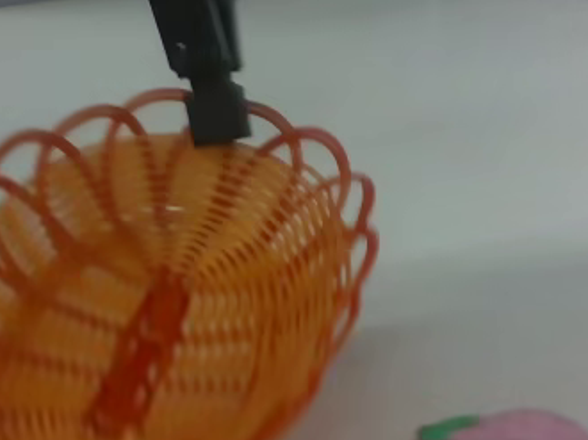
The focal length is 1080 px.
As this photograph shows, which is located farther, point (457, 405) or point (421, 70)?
point (421, 70)

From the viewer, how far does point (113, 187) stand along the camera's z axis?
0.369 m

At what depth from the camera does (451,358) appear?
1.198 feet

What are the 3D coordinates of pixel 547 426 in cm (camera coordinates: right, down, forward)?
(6.1, 5.0, 26.6)

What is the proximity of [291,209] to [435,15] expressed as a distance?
369mm

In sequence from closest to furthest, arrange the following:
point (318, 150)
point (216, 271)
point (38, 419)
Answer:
point (38, 419) → point (216, 271) → point (318, 150)

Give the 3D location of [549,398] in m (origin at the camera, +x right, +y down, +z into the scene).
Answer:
(0.080, 0.056, 0.345)

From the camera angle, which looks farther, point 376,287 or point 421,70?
point 421,70

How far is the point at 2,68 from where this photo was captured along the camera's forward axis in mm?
647

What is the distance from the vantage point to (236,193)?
37.0 cm

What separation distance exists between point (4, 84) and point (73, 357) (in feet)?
1.087

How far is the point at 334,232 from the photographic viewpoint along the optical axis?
353 mm

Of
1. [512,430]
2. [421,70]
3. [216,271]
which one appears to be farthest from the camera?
[421,70]

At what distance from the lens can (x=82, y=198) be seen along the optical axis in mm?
366

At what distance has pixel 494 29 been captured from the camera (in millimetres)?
669

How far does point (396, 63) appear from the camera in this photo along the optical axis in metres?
0.625

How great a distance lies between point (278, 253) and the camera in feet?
1.178

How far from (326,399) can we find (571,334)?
91mm

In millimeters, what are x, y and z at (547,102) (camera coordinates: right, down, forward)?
(128, -59, 562)

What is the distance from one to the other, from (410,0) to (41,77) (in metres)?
0.254

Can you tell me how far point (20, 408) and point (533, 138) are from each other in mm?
302

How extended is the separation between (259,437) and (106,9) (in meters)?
0.500
